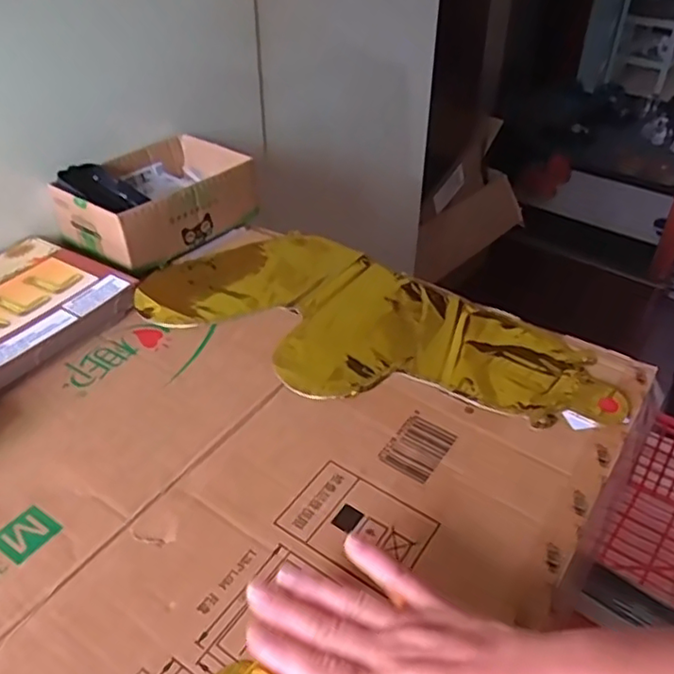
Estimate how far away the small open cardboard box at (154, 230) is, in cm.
70.6
